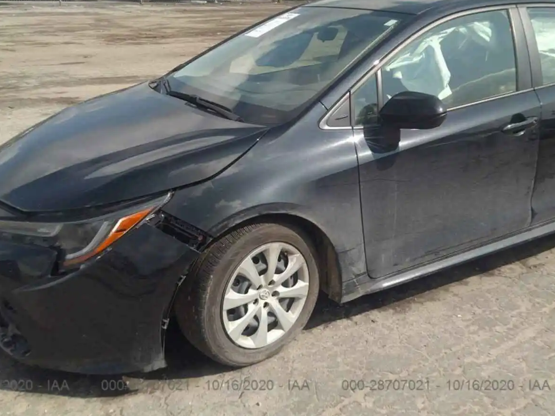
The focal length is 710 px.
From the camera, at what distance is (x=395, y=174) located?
346cm

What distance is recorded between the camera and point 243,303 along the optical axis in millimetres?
3191

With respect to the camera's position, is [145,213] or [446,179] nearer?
[145,213]

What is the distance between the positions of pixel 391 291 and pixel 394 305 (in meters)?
0.19

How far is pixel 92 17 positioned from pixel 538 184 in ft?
65.6

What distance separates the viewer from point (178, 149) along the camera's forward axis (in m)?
3.22

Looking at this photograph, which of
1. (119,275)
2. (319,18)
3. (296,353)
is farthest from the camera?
(319,18)

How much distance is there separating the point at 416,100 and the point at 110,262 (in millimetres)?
1553

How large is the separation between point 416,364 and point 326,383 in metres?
0.45

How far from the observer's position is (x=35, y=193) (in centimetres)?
315

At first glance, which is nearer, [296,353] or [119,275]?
[119,275]

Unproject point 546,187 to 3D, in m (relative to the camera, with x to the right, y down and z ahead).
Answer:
(1.58, -0.12, 4.05)

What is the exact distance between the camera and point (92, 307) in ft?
9.70

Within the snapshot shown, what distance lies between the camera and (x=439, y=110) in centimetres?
328

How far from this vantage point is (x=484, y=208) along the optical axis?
3813mm

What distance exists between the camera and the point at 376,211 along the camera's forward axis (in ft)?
11.3

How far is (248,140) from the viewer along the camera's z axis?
3.24 metres

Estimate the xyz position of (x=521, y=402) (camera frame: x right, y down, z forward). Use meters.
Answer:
(1.07, 0.85, 3.03)

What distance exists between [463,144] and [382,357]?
1174 millimetres

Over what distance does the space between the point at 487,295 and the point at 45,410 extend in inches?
93.9

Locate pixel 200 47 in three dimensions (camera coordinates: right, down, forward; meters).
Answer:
(-1.56, -3.28, 14.69)

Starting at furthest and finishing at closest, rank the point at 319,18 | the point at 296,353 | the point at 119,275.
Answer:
the point at 319,18 → the point at 296,353 → the point at 119,275
